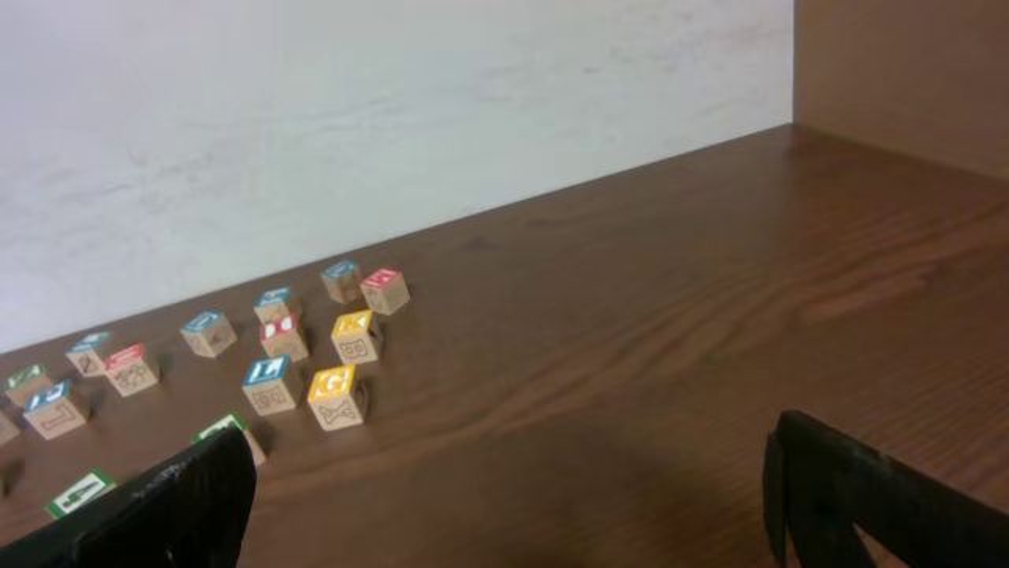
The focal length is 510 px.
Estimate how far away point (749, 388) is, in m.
0.317
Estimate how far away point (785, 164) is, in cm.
58.9
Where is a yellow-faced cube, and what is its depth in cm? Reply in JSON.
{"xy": [338, 393], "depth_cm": 34.7}
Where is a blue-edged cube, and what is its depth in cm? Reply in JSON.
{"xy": [271, 385], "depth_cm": 37.7}
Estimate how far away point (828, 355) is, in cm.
32.6
